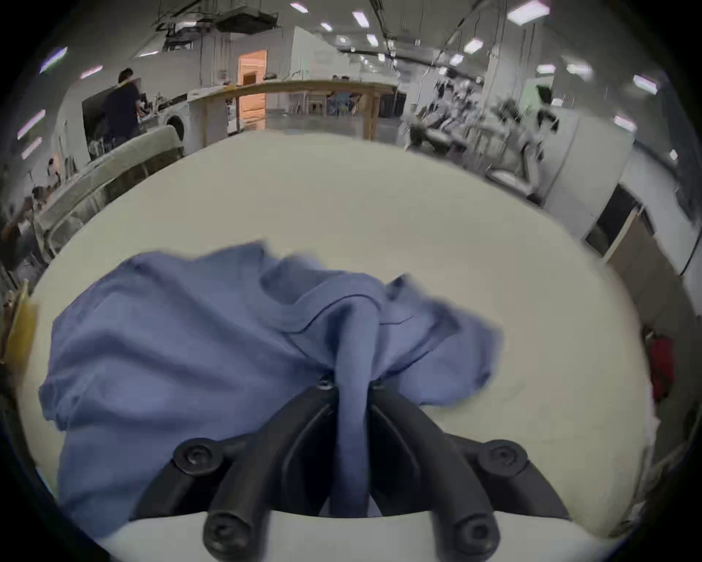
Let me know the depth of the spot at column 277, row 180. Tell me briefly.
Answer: 13.5 inches from the camera.
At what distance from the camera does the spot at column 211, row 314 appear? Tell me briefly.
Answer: Somewhere near 5.0 inches.
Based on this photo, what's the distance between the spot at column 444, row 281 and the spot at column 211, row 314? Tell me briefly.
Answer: ~9.3 inches
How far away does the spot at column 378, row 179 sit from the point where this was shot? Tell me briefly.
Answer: Roughly 15.9 inches from the viewpoint.
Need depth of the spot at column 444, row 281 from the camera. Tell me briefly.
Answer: The depth is 9.1 inches.
